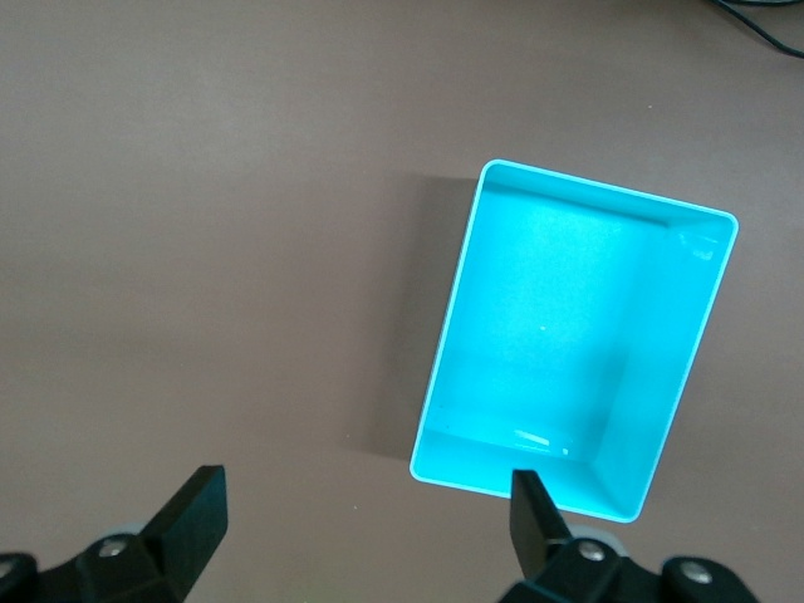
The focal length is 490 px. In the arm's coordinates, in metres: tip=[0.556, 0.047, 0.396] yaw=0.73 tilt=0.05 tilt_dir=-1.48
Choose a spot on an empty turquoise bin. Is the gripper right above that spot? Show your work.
Empty turquoise bin: at (552, 327)
Spot straight below the gripper: (402, 301)
Gap right in the image ≈ 0.173 m
Gap up in the image ≈ -0.030 m
Image right, in the arm's axes = (cos(yaw), sin(yaw)) = (cos(0.73), sin(0.73)) = (0.745, 0.667)
Image up, in the arm's axes = (-sin(yaw), cos(yaw)) = (-0.667, 0.745)
Move = gap right × image right + gap up × image up = 0.173 × (0.745, 0.667) + (-0.030) × (-0.667, 0.745) = (0.149, 0.093) m
Target = tip + move = (0.556, 0.047) + (0.149, 0.093) = (0.705, 0.140) m
Length of the move = √(0.149² + 0.093²) = 0.176 m
Lined up (within 0.02 m)? 0.176 ≥ 0.02, so no
